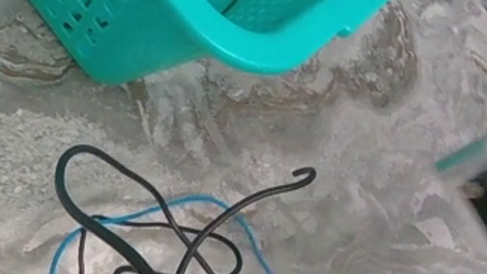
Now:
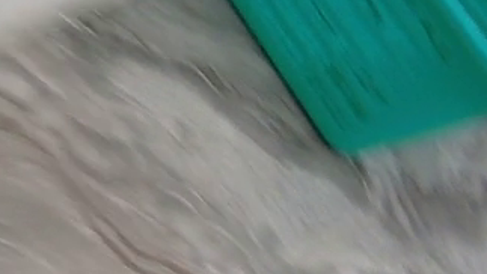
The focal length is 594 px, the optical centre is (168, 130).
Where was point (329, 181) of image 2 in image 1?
[81, 119]
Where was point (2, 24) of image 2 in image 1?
out of view
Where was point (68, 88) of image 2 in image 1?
out of view
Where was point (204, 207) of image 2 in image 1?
out of view
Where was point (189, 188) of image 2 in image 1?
out of view
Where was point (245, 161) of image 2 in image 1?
out of view
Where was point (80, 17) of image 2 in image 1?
out of view
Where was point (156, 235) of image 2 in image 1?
out of view
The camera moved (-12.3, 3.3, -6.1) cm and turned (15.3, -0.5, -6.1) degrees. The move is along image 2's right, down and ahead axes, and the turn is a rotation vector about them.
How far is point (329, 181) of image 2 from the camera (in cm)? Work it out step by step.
In image 1: (81, 119)
Lens distortion: small
Without the rotation = (81, 119) rotated by (-15.3, 0.5, 6.1) degrees = (77, 271)
Shift in x = 77 - 329 = -252 px
Pixels from centre = 77 - 168 = -91 px
Depth = (focal length * move right - pixels from centre * move ahead) / shift = (594 * (-12.3) - (-91) * (-6.1)) / (-252) = (-7306.2 - 555.1) / (-252) = -7861.3 / (-252) = 31.2 cm
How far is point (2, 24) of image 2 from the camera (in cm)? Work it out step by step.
In image 1: out of view, so can't triangulate
Depth by eye ≈ 9.7 cm
